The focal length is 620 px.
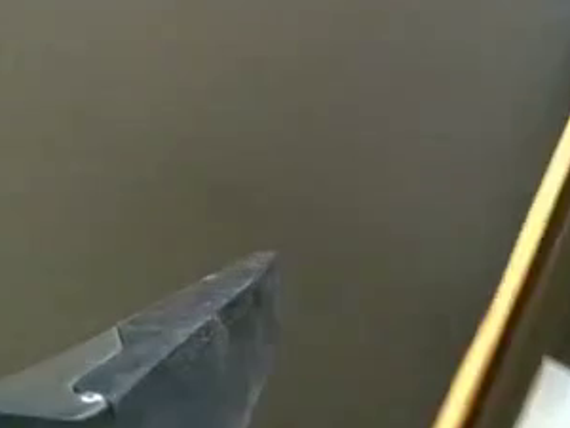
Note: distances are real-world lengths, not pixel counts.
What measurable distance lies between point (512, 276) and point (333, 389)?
0.337 feet

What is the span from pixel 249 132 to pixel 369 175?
5.6cm

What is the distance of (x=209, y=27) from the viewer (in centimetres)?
25.0

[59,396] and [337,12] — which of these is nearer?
[59,396]

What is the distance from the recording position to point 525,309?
300 millimetres

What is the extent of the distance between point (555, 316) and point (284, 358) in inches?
5.50

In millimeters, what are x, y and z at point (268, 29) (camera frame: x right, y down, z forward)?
(-6, -76, 253)

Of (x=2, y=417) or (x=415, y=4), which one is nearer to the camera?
(x=2, y=417)

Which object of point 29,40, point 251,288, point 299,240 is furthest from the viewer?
point 299,240

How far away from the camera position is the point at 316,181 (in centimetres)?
27.1

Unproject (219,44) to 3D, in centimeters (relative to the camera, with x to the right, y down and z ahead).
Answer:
(-2.5, -6.8, 25.2)

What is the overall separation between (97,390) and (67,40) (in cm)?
20.6

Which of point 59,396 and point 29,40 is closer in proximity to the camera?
point 59,396

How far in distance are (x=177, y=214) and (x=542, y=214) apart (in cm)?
17.4

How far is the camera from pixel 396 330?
0.293 metres

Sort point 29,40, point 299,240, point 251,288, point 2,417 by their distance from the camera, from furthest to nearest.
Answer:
point 299,240 > point 29,40 > point 251,288 > point 2,417

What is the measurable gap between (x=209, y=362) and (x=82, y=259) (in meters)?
0.190

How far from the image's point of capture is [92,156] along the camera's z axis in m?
0.256

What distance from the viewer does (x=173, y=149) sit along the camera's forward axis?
0.850ft

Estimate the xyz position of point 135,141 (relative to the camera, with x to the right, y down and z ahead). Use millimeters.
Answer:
(-58, -29, 256)

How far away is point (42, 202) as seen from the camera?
25.7 cm

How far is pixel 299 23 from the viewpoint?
0.835ft

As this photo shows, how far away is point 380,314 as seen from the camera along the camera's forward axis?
290 mm
